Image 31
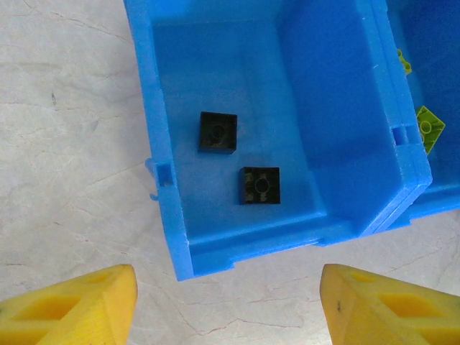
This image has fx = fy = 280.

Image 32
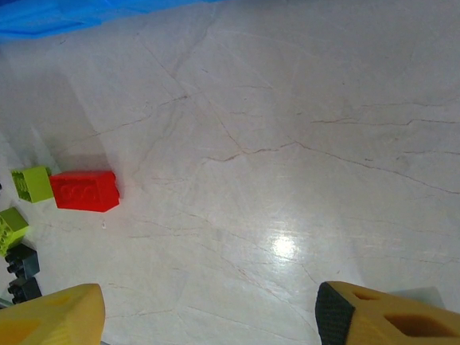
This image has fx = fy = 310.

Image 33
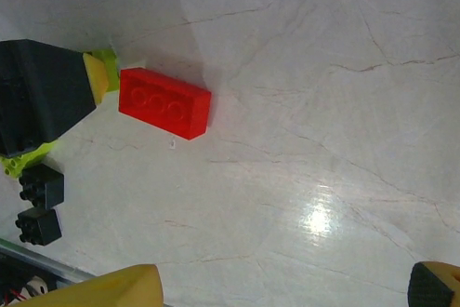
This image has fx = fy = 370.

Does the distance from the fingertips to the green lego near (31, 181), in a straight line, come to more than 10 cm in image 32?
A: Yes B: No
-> A
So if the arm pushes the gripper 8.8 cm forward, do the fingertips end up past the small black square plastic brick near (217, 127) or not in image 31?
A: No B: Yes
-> A
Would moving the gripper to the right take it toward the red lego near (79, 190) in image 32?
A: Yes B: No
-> B
